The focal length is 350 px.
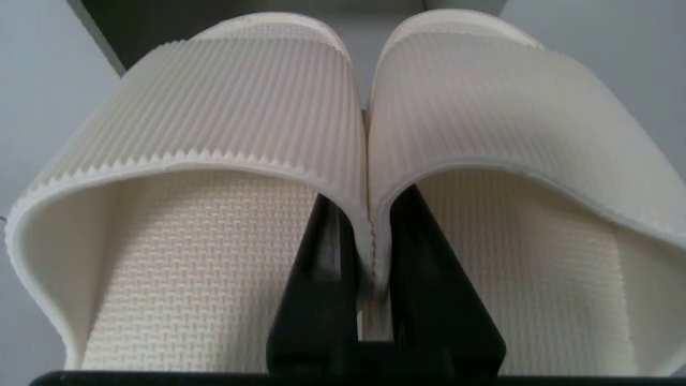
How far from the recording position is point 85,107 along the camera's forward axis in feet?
0.942

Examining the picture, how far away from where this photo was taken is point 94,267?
0.119 meters

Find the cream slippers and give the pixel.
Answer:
[214, 161]

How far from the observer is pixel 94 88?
269 mm

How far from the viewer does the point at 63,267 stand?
0.358ft
